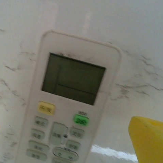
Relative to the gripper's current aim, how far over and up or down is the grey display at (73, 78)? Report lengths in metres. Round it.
0.01 right / 0.03 up

